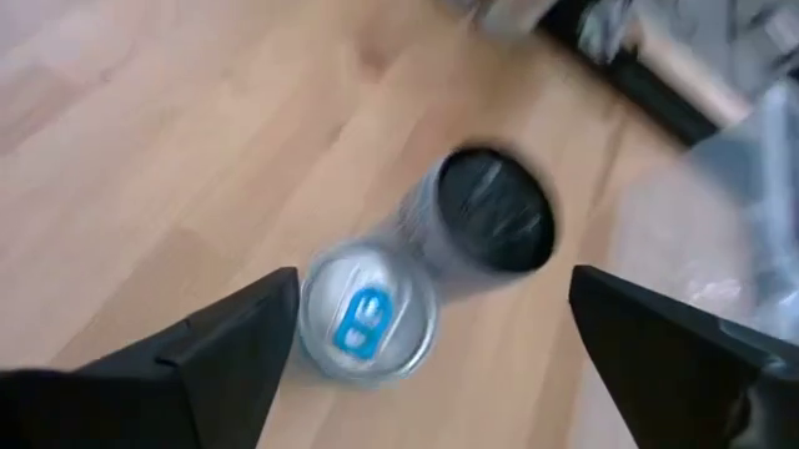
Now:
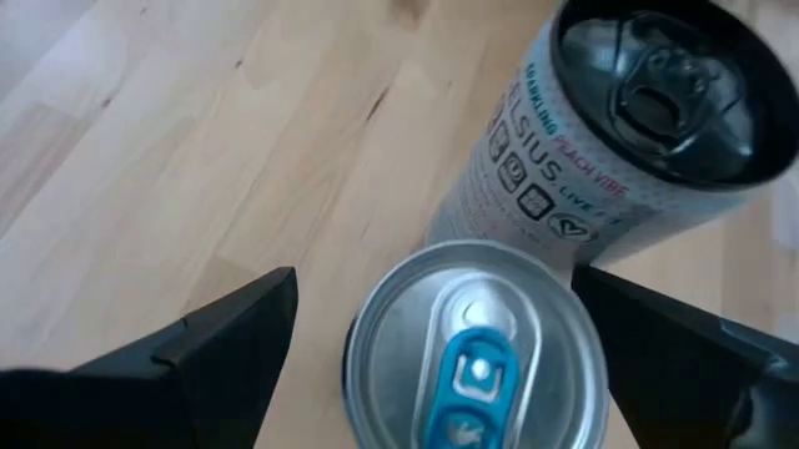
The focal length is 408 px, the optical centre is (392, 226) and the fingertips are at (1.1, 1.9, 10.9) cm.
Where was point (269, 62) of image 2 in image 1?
[252, 77]
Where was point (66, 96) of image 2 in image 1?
[67, 63]
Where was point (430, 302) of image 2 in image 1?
[350, 269]
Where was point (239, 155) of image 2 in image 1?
[212, 147]
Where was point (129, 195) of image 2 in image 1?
[110, 160]
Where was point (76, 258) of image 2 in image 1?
[50, 204]
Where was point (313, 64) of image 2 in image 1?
[289, 88]
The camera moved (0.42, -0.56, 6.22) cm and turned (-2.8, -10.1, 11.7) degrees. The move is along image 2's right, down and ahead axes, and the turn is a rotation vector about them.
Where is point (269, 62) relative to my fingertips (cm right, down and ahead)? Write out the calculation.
Same point in image 1: (252, 77)
Lens distortion: small
With the camera's turn undone = (252, 77) rotated by (2.8, 10.1, -11.7) degrees = (299, 86)
Parallax in x = 299 − 269 = 30 px
Pixels from centre = 299 − 392 = -93 px
Depth = (focal length × move right − pixels from centre × move ahead) / parallax = (408 × 0.42 − (-93) × 6.22) / 30 = (171.36 − (-578.46)) / 30 = 749.82 / 30 = 25.0 cm
Right of the camera = (x − centre x) × depth / focal length = (269 − 392) × 25.0 / 408 = -7.5 cm
Down from the camera = (y − centre y) × depth / focal length = (62 − 226) × 25.0 / 408 = -10.0 cm
Offset = (right, down, depth) − fingertips = (-7.5, -10.0, 25.0) − (1.1, 1.9, 10.9) = (-8.6, -11.9, 14.1) cm
If I closed now, would that point be between the fingertips? no
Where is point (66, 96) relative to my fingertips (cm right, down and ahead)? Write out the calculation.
Same point in image 1: (67, 63)
Lens distortion: small
With the camera's turn undone = (67, 63) rotated by (2.8, 10.1, -11.7) degrees = (143, 116)
Parallax in x = 143 − 66 = 77 px
Pixels from centre = 143 − 392 = -249 px
Depth = (focal length × move right − pixels from centre × move ahead) / parallax = (408 × 0.42 − (-249) × 6.22) / 77 = (171.36 − (-1548.78)) / 77 = 1720.14 / 77 = 22.3 cm
Right of the camera ≈ -18.1 cm
Down from the camera ≈ -7.2 cm
Offset = (right, down, depth) − fingertips = (-18.1, -7.2, 22.3) − (1.1, 1.9, 10.9) = (-19.2, -9.1, 11.4) cm
If I closed now, would that point be between the fingertips? no
